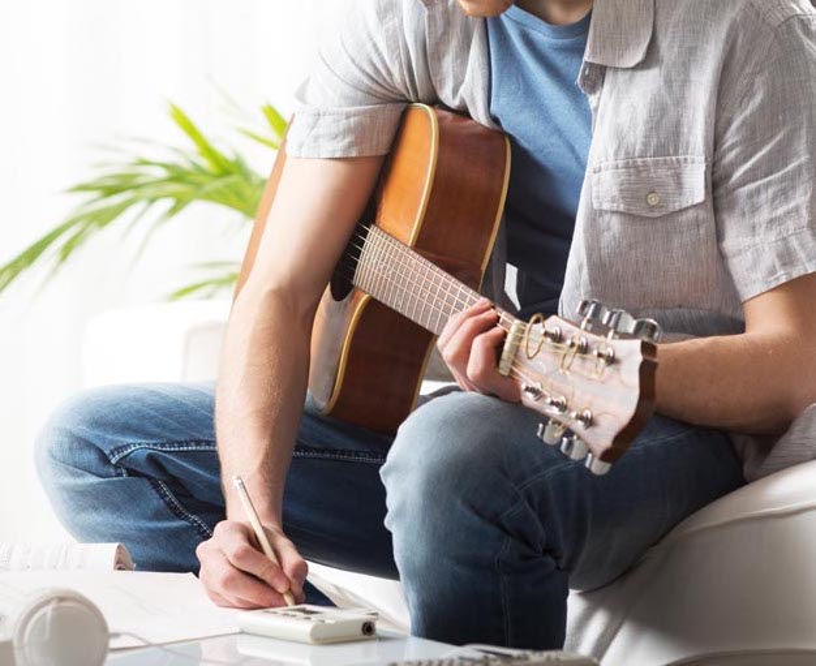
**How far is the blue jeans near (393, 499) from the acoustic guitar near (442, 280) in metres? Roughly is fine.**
0.4

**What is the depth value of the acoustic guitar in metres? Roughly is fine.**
2.7

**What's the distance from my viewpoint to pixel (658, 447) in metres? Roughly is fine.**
2.5

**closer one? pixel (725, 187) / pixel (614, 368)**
pixel (614, 368)

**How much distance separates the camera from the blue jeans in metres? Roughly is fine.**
2.5

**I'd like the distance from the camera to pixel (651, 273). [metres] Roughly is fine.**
2.6

